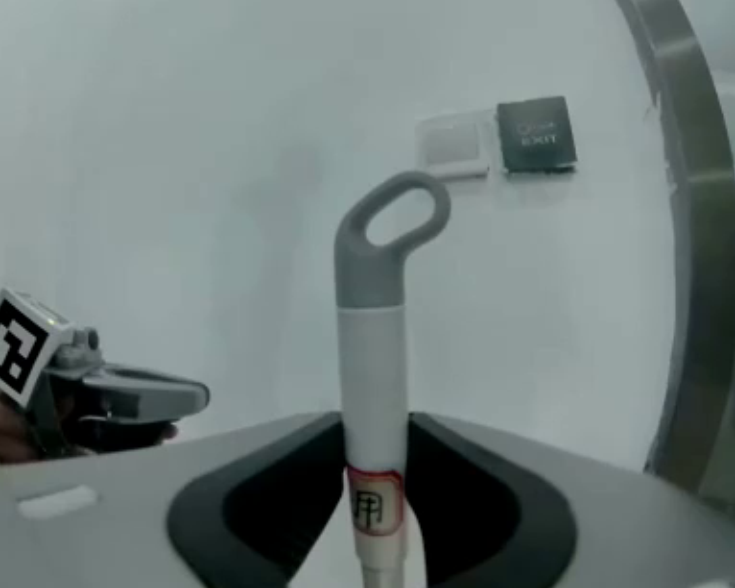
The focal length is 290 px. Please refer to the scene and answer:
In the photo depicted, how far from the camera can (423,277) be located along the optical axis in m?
0.368

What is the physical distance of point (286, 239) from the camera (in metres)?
0.459

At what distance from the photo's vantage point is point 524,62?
0.864 ft

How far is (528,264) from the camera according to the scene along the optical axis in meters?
0.306

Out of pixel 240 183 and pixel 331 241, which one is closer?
pixel 331 241

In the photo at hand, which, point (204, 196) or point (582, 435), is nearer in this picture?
point (582, 435)

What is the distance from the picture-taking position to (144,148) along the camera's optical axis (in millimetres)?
664

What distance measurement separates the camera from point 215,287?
560mm

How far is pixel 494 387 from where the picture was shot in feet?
1.128

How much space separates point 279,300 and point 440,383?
11.39 inches

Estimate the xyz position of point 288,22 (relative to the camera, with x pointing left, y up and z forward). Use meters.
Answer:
(0.154, 0.496, 0.400)

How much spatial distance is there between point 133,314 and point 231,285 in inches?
21.86

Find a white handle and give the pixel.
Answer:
(377, 417)

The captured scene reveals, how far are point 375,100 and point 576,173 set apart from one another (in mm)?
283

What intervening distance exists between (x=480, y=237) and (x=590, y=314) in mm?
158

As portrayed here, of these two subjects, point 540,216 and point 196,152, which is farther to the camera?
point 196,152

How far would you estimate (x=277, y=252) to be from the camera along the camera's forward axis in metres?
0.471

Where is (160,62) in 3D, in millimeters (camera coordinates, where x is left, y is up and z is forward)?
(629, 666, 607)
